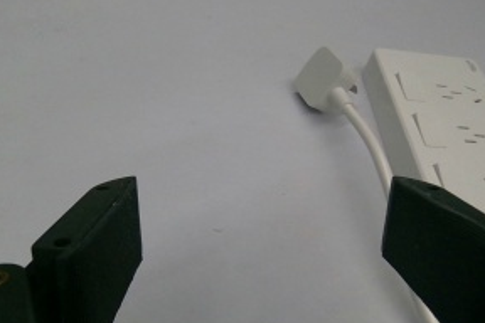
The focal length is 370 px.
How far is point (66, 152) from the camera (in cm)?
21.7
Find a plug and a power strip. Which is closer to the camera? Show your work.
Plug: at (324, 83), depth ≈ 25.1 cm
Power strip: at (455, 145), depth ≈ 22.5 cm
Depths: 22.5 < 25.1
Closer: power strip
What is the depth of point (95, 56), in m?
0.273
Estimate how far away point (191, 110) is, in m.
0.252
